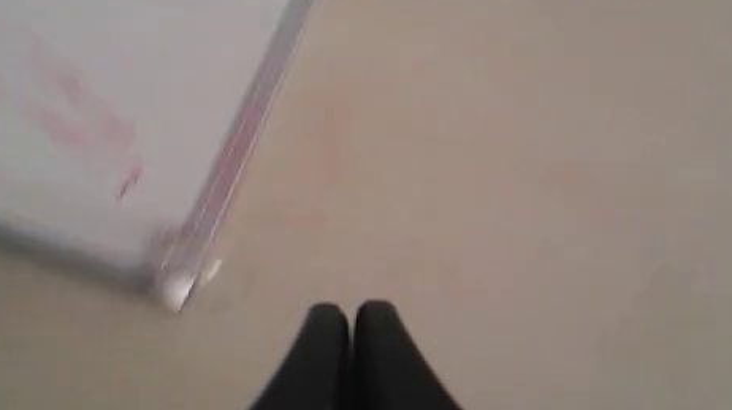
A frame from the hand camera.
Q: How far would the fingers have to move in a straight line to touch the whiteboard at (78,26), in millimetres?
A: 429 mm.
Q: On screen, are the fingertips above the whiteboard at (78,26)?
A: No.
